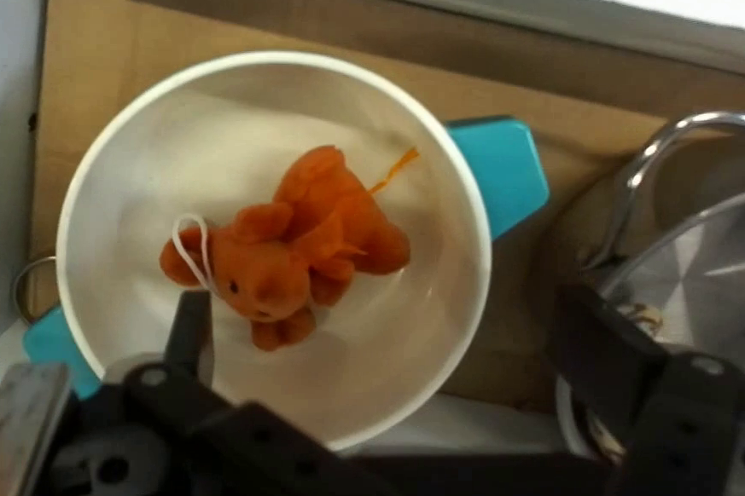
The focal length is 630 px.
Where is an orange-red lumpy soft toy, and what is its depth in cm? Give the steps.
Position in the image: (317, 236)
Edge pixels: (228, 302), (372, 196)
Apparent span = sqrt((372 - 228)^2 + (302 - 196)^2) = 179 px
Physical span: about 5.8 cm
Distance = focal length * physical span / apparent span = 630 * 5.8 / 179 = 20.4 cm
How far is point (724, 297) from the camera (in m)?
0.22
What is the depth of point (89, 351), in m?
0.19
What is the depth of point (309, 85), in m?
0.20
